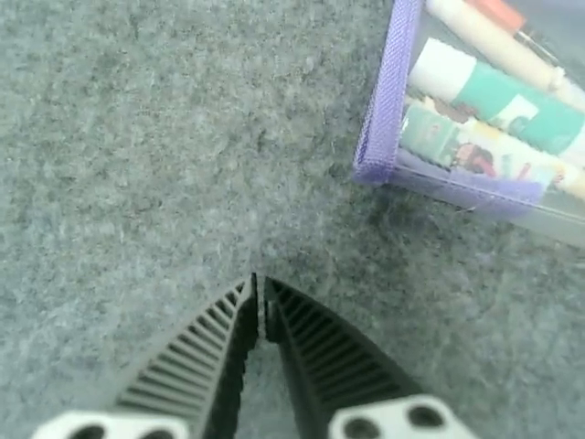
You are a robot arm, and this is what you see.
Compare the depth of the grey mat seen at column 138, row 137 and pixel column 49, row 325; which is closer to the camera? Reply in plain English. -> That's pixel column 49, row 325.
Compare the depth of pixel column 124, row 69 and pixel column 256, row 377; which is closer to the camera? Reply in plain English. -> That's pixel column 256, row 377.
Where along the depth axis is pixel column 326, row 200, counting from the camera? Measure in inches. Reply in plain English. -> Around 6.3 inches.
Can you estimate how far the grey mat seen at column 138, row 137 is from pixel column 144, row 189? Measure in inches. Reply in plain English. -> Somewhere around 0.9 inches.
